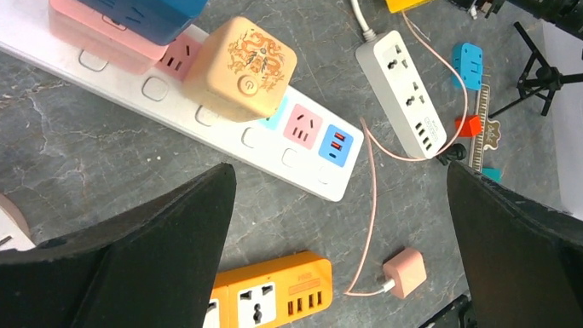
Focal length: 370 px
Which side of the frame must the orange power strip at <269, 293> be shifted toward so it is in line with the gripper?
=> right
left or right: which way does the white power strip at <382, 54> go to reach the orange power strip at <269, 293>?
=> left
Relative to the orange power strip at <269, 293>, is the white power strip at <382, 54> up or down in the image?
=> up
Determine whether a 300 mm forward translation of the gripper moves the fingertips beyond the point level with the white power strip at <382, 54>.
=> yes
